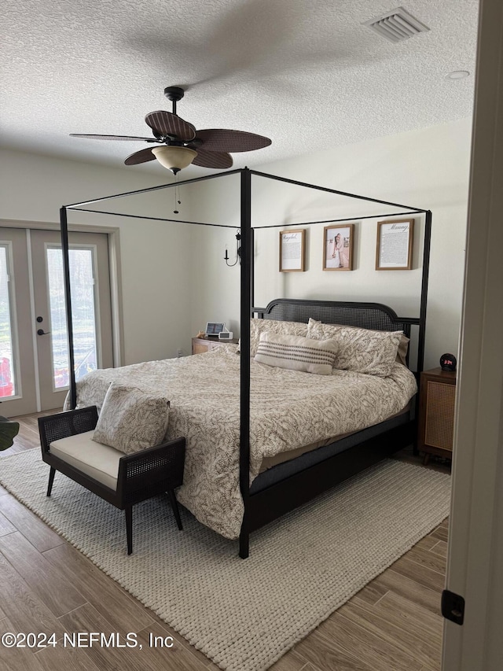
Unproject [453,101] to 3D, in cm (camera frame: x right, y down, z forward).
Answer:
(144, -166, 334)

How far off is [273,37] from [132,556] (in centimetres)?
283

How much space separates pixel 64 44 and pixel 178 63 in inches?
24.1

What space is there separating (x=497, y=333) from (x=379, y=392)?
2890 millimetres

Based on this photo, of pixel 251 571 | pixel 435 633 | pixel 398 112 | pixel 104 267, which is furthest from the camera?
pixel 104 267

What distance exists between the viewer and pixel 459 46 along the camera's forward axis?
2.48 m

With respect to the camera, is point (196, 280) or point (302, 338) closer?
point (302, 338)

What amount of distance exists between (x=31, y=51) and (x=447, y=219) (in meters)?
3.22

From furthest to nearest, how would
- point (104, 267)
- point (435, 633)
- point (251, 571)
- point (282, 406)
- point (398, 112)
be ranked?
point (104, 267), point (398, 112), point (282, 406), point (251, 571), point (435, 633)

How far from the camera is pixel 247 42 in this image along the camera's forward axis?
8.12 ft

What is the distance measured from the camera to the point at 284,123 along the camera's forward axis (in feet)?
12.6

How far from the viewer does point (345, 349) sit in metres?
4.06

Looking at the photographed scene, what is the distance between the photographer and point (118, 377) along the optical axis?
3660 mm

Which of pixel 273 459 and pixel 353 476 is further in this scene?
pixel 353 476

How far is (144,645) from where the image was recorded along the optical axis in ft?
6.44

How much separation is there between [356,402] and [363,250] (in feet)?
5.99

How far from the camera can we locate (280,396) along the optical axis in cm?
322

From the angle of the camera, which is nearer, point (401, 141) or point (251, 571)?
point (251, 571)

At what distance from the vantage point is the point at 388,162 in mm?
4285

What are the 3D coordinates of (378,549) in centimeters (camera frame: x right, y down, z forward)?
(71, 119, 262)

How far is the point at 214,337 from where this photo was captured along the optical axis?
5.64 meters

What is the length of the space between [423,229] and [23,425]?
13.9ft

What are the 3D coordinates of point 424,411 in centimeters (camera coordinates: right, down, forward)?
(140, 61, 381)
